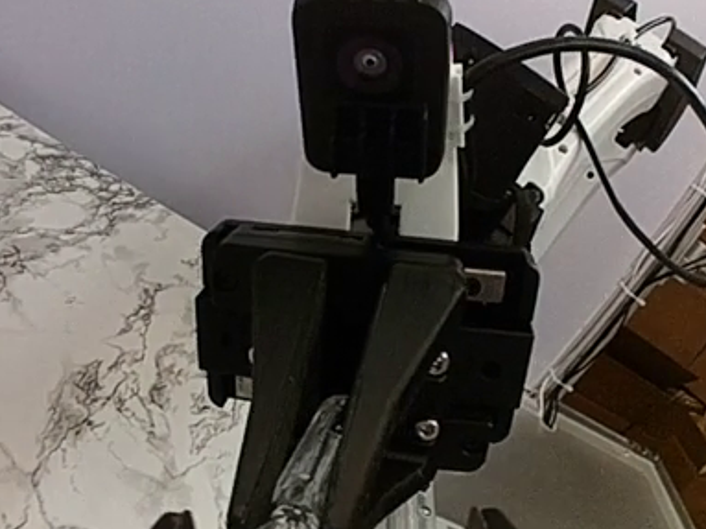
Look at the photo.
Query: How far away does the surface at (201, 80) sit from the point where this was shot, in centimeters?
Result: 69.3 centimeters
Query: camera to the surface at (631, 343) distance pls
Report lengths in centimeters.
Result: 217.0 centimeters
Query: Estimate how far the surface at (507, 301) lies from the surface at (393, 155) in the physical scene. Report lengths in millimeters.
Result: 57 millimeters
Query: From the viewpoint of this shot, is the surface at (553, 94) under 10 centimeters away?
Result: No
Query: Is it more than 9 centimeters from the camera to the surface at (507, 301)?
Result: Yes
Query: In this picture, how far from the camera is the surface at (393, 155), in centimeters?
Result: 15.6 centimeters
